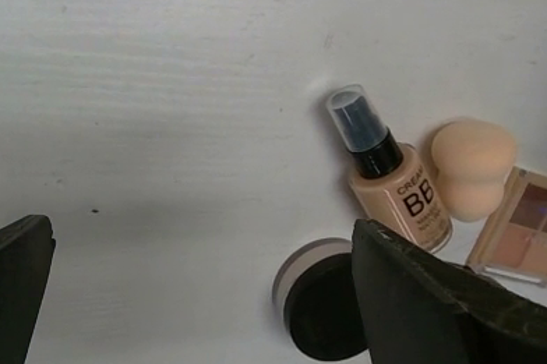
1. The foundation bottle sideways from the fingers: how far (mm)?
Right by 87 mm
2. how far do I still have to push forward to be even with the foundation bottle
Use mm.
~78 mm
